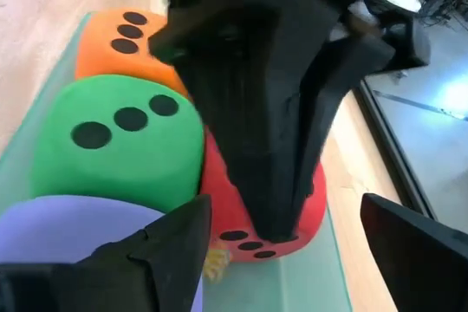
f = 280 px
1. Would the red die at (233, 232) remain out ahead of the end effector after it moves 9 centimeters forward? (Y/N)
N
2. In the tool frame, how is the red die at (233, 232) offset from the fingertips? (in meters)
left: 0.025, down: 0.037, forward: 0.036
